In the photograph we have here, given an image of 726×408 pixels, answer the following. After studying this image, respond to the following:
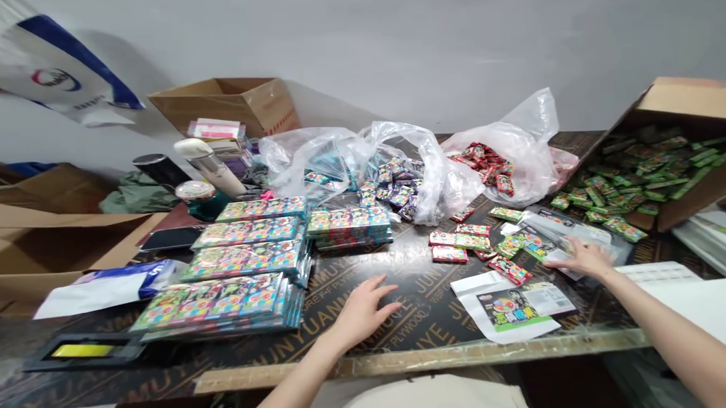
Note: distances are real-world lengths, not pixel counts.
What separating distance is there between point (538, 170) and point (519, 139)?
0.13 metres

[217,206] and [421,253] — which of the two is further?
[217,206]

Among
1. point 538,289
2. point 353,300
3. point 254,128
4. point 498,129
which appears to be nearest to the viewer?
point 353,300

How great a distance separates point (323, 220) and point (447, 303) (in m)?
0.36

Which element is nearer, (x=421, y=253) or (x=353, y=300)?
(x=353, y=300)

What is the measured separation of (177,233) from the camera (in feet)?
2.24

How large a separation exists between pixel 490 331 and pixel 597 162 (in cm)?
84.0

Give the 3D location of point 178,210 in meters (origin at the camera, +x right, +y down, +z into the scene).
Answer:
(-0.568, 0.029, 0.791)

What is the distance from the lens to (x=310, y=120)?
1.32 meters

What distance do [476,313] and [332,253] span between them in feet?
1.20

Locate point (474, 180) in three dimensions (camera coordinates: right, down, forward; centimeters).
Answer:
(30.4, -8.6, 55.5)

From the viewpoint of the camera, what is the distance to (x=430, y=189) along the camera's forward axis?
1.864 feet

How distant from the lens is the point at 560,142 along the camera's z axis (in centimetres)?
100.6

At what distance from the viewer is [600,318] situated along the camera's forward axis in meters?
0.36

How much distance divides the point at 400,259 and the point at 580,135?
1430 mm

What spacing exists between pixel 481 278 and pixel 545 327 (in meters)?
0.15

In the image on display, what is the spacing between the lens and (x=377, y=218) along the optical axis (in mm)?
527

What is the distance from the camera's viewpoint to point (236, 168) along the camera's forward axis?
0.77 metres

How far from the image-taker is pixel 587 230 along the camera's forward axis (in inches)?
20.26

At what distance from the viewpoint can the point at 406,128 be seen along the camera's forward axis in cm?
62.5

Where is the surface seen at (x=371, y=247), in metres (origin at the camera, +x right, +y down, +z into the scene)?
(0.025, 0.150, 0.560)

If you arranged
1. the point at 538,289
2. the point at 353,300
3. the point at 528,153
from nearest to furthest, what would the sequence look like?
the point at 353,300 → the point at 538,289 → the point at 528,153
